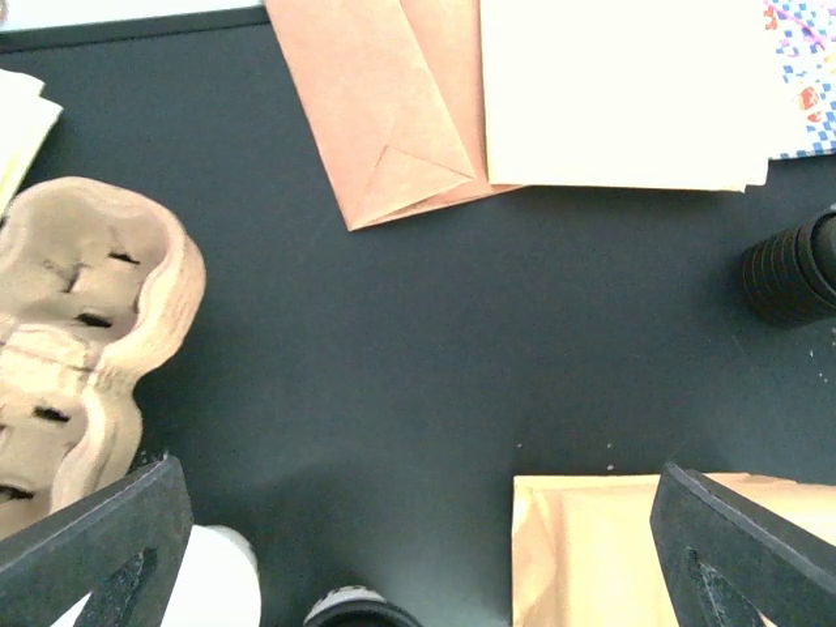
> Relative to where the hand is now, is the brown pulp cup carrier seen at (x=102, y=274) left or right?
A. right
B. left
B
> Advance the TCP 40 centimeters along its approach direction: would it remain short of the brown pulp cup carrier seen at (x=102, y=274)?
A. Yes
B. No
B
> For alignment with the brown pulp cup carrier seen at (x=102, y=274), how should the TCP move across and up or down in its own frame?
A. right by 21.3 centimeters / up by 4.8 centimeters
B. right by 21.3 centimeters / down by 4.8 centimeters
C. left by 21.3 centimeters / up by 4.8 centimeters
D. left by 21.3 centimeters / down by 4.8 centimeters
D
